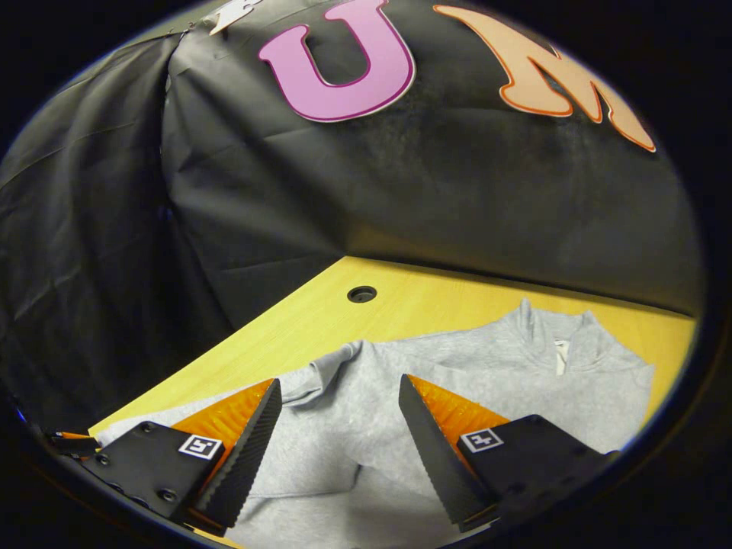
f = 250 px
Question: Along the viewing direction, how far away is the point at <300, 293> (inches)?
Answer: ~17.4 in.

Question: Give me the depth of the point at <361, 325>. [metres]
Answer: ~0.339 m.

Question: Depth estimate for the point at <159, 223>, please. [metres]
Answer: ~0.454 m.

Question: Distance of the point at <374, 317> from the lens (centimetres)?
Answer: ~35.4 cm.

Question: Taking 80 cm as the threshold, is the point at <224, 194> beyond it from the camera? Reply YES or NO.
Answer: NO.

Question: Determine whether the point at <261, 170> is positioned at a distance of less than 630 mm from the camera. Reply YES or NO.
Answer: YES.

